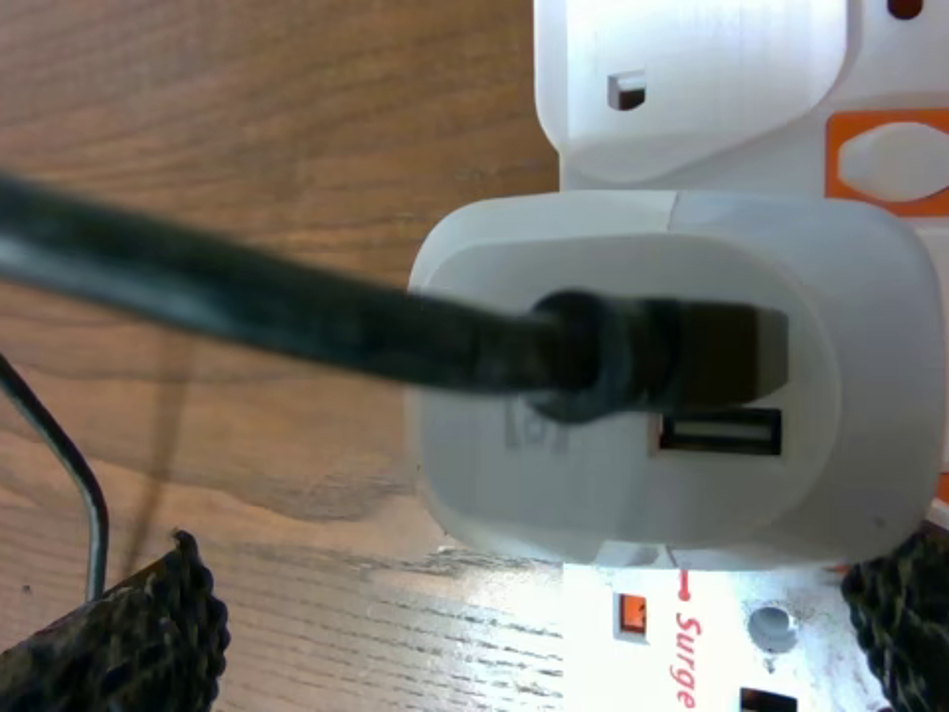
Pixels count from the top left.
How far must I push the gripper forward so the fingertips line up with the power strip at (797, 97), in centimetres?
Along the tool axis, the power strip at (797, 97) sits beyond the tool tip by 3.0 cm.

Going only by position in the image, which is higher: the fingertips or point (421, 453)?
Point (421, 453) is higher in the image.

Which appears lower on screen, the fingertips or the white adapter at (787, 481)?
The fingertips are lower in the camera image.

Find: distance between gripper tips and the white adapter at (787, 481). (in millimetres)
The distance from the fingertips to the white adapter at (787, 481) is 45 mm.

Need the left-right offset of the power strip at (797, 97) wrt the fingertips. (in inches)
Lining my fingers up with the power strip at (797, 97) takes a sideways move of 1.7 in right.

